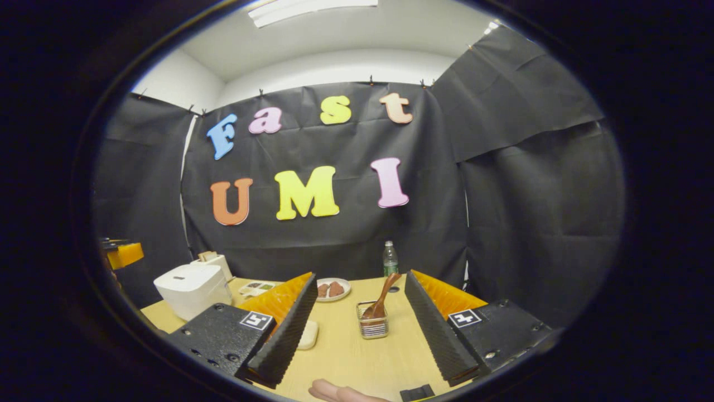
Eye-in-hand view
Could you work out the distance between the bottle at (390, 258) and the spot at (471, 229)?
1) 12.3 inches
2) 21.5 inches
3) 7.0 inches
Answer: 2
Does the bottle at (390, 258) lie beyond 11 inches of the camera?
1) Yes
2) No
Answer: 1
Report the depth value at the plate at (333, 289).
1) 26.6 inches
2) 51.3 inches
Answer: 1
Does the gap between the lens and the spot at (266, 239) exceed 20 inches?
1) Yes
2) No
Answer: 1
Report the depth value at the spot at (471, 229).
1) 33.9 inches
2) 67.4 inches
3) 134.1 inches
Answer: 1
